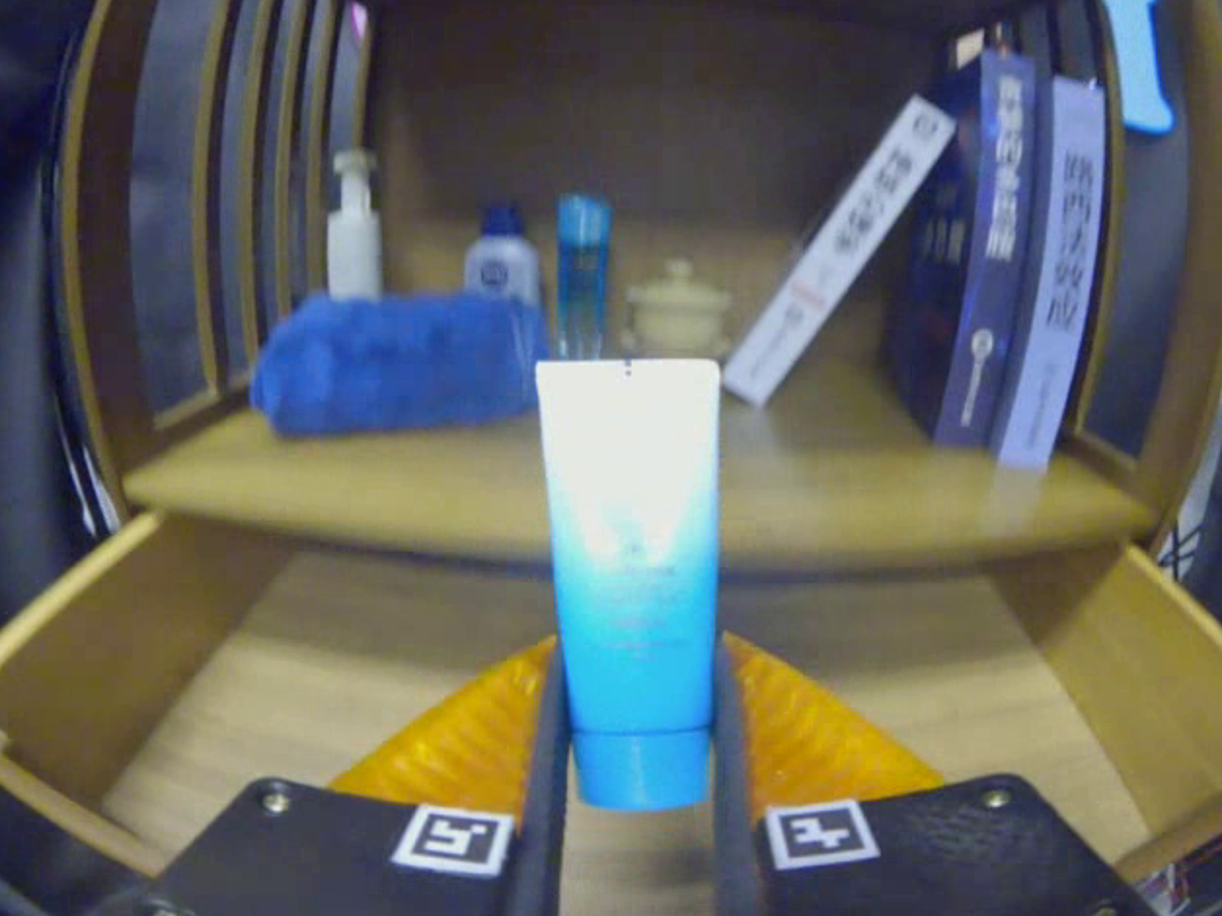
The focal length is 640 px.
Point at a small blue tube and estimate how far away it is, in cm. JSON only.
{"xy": [626, 412], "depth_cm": 12.6}
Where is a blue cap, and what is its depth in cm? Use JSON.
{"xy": [644, 772], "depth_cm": 11.4}
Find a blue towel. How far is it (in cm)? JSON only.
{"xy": [402, 363], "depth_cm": 31.5}
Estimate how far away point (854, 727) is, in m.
0.099
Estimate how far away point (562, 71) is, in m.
0.472
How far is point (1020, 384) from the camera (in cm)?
30.6
